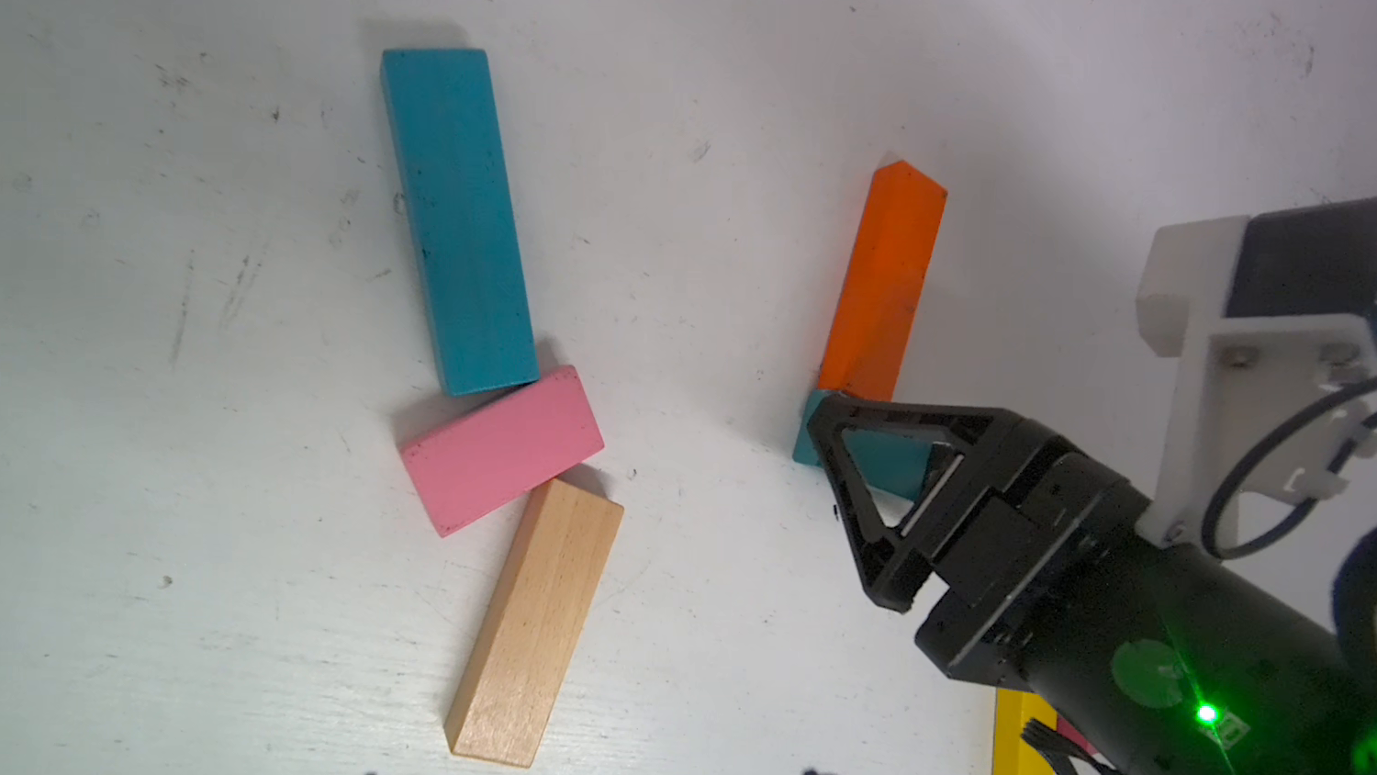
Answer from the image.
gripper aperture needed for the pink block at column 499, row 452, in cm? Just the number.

3

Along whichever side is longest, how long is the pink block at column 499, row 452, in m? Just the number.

0.06

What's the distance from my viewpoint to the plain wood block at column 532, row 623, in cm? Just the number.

20

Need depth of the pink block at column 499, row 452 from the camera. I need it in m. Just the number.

0.19

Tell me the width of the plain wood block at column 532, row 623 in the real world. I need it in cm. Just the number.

3

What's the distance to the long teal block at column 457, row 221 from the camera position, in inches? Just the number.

7

